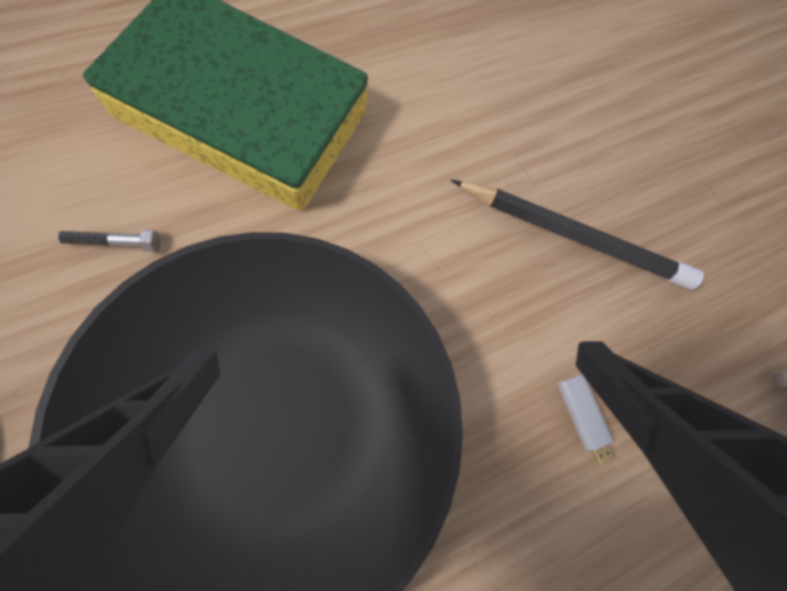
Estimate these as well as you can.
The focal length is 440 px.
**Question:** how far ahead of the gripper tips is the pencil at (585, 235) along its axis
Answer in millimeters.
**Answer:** About 122 millimeters

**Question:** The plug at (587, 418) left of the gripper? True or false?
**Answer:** False

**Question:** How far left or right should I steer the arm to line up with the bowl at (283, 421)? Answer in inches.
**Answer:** 1.8 inches to the left

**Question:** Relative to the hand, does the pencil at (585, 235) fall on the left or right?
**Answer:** Right

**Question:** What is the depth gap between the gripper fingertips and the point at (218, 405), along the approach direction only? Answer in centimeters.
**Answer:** About 6.0 centimeters

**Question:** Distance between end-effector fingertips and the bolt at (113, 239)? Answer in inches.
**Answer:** About 6.2 inches

